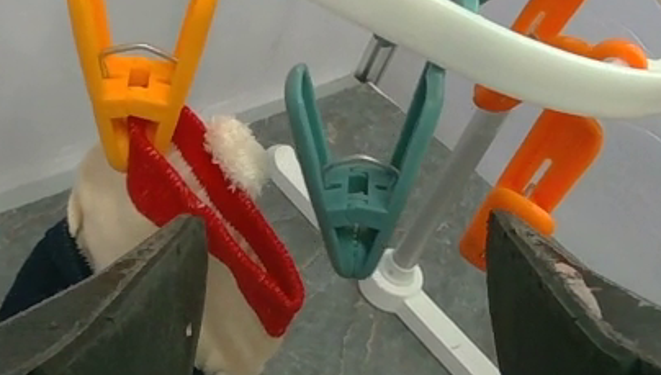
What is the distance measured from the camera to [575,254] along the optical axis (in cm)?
89.4

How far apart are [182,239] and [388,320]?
1.853 ft

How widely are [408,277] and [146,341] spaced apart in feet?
1.91

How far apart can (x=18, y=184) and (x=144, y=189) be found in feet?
1.70

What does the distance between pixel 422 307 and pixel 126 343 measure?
597mm

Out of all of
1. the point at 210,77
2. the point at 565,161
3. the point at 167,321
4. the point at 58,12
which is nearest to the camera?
the point at 167,321

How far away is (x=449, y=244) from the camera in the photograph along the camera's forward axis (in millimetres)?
785

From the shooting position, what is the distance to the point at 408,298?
0.67m

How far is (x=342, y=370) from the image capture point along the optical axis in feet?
2.02

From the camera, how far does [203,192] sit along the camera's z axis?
0.17 meters

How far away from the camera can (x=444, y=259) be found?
0.76 meters

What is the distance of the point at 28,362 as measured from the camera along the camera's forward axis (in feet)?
0.25

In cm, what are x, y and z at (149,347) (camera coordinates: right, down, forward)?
(-2.7, 2.4, 10.8)

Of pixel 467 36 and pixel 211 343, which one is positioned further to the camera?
pixel 211 343

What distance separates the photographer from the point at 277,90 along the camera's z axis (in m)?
0.86

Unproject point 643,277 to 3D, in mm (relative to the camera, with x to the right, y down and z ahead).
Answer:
(378, 108, 847)

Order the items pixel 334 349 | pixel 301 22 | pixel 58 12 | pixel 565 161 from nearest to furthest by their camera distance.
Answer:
pixel 565 161 → pixel 58 12 → pixel 334 349 → pixel 301 22

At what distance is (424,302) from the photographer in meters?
0.68

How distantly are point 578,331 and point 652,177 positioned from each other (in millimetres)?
791

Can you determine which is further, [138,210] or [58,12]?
[58,12]

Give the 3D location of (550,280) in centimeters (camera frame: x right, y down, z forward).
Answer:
(3.2, 1.3, 10.2)

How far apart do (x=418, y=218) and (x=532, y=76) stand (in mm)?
500

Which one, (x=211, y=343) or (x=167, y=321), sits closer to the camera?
(x=167, y=321)
